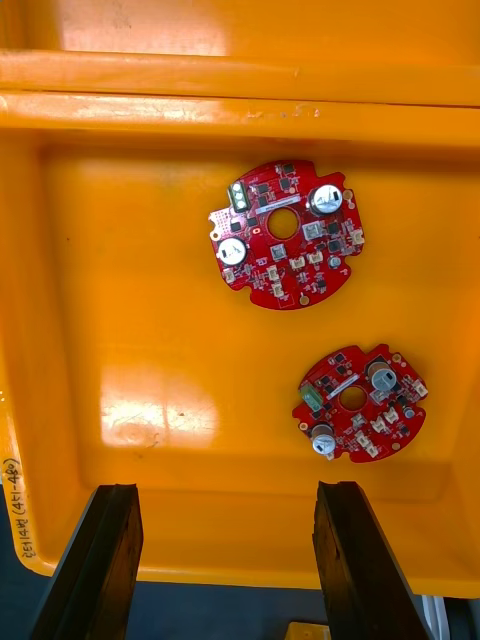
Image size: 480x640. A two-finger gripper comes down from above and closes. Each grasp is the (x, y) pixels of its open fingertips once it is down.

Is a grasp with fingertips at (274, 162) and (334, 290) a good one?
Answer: No

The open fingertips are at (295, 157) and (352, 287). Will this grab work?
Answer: Yes

